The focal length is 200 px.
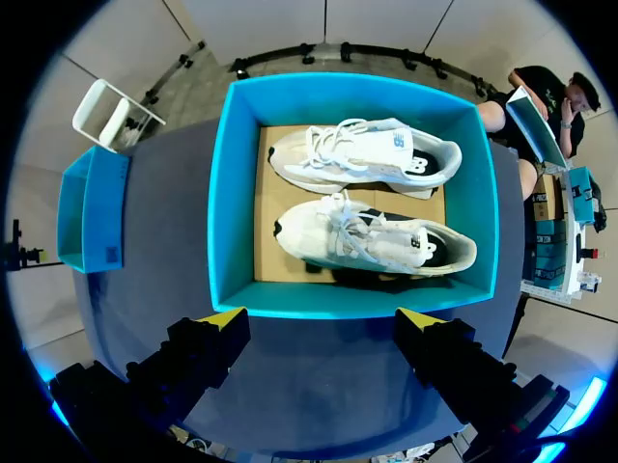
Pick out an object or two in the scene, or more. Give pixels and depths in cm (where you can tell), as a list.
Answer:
- empty box (92, 212)
- shoebox (348, 299): 24.7 cm

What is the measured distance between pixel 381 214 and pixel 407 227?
4.2 centimetres

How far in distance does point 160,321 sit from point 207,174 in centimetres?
36.5

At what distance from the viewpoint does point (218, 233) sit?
21.2 cm

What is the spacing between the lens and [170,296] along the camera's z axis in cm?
34.1

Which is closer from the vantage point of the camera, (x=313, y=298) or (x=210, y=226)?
(x=210, y=226)

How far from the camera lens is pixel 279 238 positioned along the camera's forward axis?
0.283m

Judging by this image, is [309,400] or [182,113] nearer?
[309,400]

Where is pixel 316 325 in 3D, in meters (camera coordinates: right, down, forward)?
(-0.011, 0.160, 0.344)

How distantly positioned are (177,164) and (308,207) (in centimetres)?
32.4

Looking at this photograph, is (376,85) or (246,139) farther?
(246,139)

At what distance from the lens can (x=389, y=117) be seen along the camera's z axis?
289 millimetres

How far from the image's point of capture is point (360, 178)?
27.2 cm

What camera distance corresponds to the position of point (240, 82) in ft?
0.648

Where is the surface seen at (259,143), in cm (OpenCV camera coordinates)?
(-11.6, -17.3, 33.2)

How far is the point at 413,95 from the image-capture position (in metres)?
0.221

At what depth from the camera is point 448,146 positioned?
226 mm

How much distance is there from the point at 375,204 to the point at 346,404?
1.449 feet
